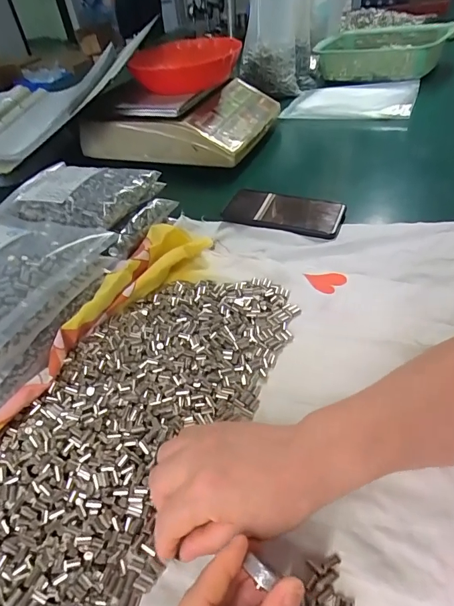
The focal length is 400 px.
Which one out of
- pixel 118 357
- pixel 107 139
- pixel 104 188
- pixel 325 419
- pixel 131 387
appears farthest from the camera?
pixel 107 139

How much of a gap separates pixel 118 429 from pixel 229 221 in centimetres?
34.4

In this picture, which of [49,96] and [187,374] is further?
[49,96]

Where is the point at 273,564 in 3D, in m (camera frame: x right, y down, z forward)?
(0.030, 0.167, 0.255)

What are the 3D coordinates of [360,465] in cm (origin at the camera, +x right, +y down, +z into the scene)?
(8.2, 9.9, 24.3)

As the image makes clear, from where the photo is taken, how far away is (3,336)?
1.057ft

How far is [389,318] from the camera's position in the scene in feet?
1.303

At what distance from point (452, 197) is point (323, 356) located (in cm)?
35.8

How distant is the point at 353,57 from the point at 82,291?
0.868 meters

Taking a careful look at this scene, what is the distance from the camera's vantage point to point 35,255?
0.377m

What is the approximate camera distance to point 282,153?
821 mm

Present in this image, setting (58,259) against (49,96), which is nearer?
(58,259)

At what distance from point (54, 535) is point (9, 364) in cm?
15.1

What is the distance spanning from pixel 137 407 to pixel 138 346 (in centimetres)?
7.1

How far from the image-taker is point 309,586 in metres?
0.244

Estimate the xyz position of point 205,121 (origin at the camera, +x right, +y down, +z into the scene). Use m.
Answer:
(-0.038, -0.316, 0.696)

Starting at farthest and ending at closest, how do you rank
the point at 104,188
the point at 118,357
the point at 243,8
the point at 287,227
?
the point at 243,8, the point at 287,227, the point at 104,188, the point at 118,357

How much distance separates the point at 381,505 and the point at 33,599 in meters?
0.235

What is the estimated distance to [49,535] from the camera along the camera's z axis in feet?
0.896

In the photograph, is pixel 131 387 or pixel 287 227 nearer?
pixel 131 387

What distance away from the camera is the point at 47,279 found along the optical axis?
37.2cm

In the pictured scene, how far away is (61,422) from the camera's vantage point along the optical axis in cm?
32.9

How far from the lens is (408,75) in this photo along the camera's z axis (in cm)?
89.3
